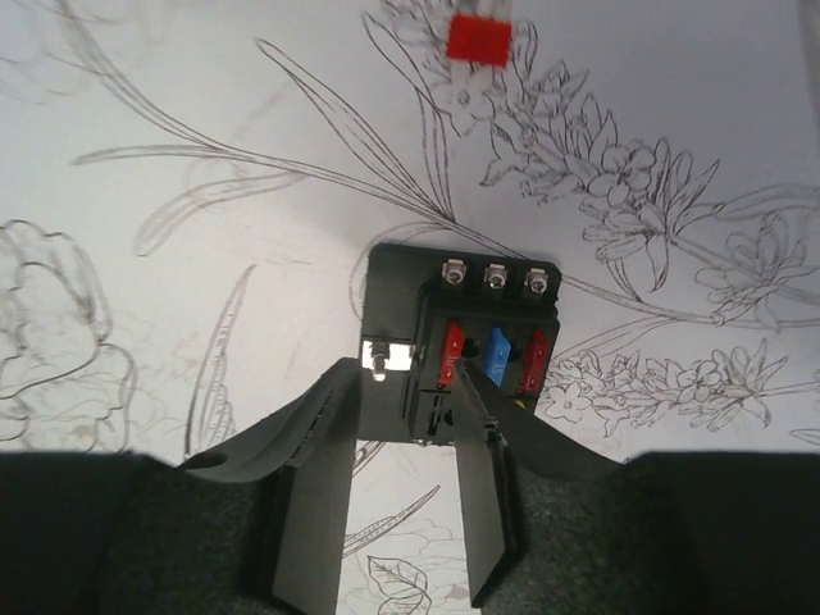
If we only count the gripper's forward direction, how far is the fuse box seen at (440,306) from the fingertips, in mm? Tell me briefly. 29mm ahead.
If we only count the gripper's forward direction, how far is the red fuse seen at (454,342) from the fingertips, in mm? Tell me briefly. 18mm ahead.
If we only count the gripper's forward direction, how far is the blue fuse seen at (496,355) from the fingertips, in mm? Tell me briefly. 14mm ahead.
